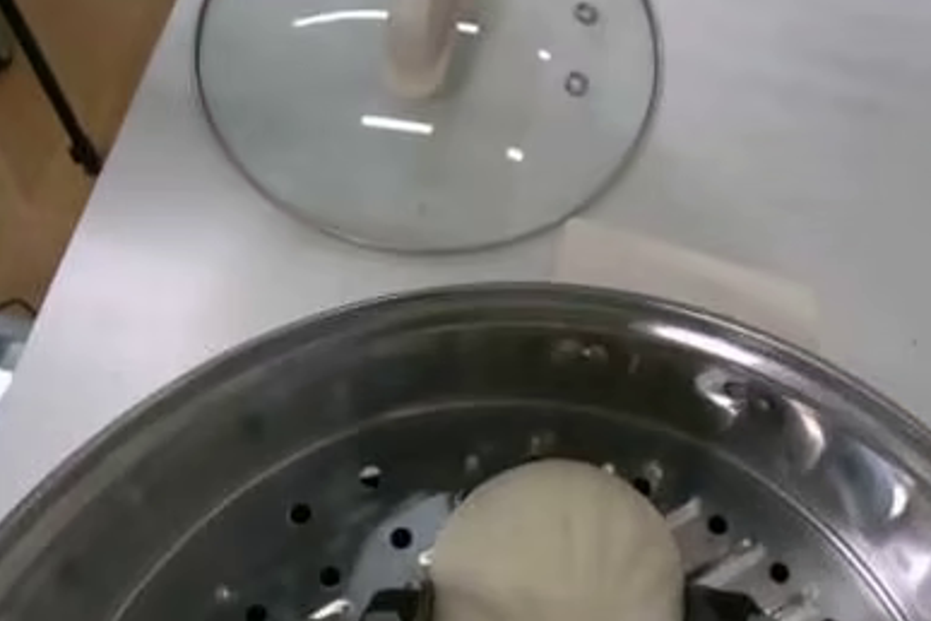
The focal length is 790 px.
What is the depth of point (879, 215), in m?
0.467
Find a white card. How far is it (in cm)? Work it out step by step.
Position in the image: (679, 278)
Endpoints: (559, 245), (817, 315)
Apparent size = √((817 - 559)² + (315 - 245)²) = 267 px
Physical size ≈ 15.1 cm
Distance = focal length · physical size / apparent size = 790 · 15.1 / 267 = 44.7 cm
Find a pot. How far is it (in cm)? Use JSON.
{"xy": [224, 487], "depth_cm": 23.8}
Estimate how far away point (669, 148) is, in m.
0.472
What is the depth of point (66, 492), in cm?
18.0
